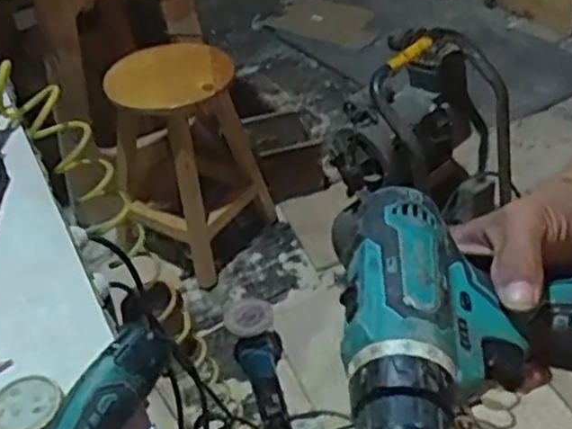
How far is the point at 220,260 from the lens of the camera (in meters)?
1.89

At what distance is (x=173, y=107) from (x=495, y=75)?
0.67 meters

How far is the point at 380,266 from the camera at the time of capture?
1.097 feet

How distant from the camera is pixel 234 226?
1.85 metres

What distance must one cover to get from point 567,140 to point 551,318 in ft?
5.85

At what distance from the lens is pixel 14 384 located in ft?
1.98

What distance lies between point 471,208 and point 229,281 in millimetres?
640

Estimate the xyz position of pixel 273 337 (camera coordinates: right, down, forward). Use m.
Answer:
(-0.026, 0.270, 1.563)

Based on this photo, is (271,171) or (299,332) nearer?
(299,332)

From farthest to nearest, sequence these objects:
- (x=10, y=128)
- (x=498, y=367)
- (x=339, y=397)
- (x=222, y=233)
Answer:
(x=222, y=233) > (x=339, y=397) > (x=10, y=128) > (x=498, y=367)

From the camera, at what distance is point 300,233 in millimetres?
1914

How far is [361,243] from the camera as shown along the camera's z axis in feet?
1.17

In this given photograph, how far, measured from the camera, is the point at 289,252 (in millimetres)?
1853

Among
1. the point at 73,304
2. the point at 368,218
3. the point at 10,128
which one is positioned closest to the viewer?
the point at 368,218

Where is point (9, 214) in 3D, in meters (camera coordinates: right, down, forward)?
(-0.303, 0.000, 0.785)

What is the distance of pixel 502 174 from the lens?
55.18 inches

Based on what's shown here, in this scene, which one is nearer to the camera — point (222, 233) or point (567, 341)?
point (567, 341)

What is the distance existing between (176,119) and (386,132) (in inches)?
18.12

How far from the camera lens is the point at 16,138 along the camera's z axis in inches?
36.22

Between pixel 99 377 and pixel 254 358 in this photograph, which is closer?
pixel 99 377

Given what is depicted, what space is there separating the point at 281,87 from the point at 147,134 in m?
0.71

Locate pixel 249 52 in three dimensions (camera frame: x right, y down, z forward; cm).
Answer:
(-13.4, -59.7, 258.0)

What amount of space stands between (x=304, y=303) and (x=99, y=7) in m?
0.86
